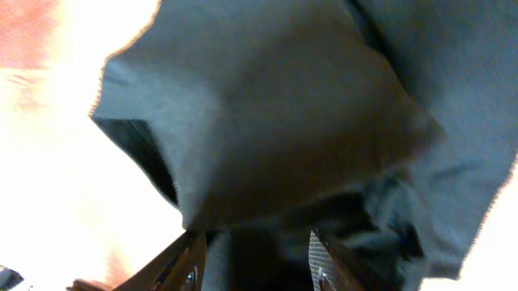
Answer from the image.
(1) camera view, up or down, to get the fingers pointed at the fabric near (x=257, y=108)
Solution: up
(2) How much does the wrist need to advance for the fingertips to be even with the fabric near (x=257, y=108)?
Solution: approx. 0.097 m
